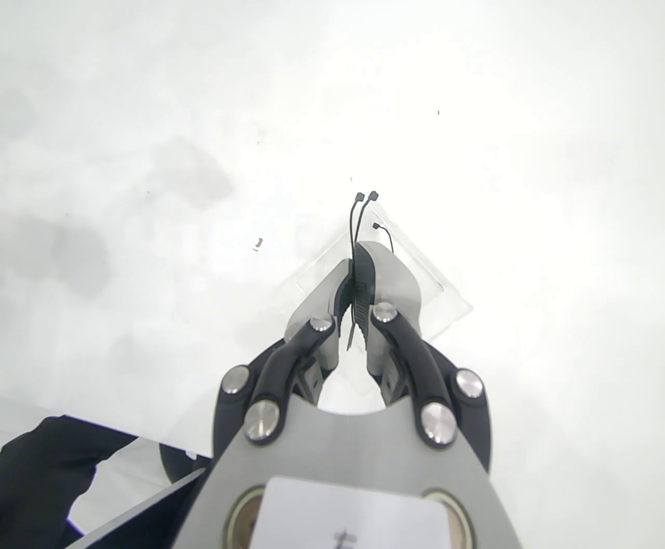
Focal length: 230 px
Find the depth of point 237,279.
0.191 m
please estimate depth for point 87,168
0.188 m
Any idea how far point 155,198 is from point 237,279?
0.092 m
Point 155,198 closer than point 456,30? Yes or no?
No
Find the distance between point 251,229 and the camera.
0.185 m
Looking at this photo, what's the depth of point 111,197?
0.190 m
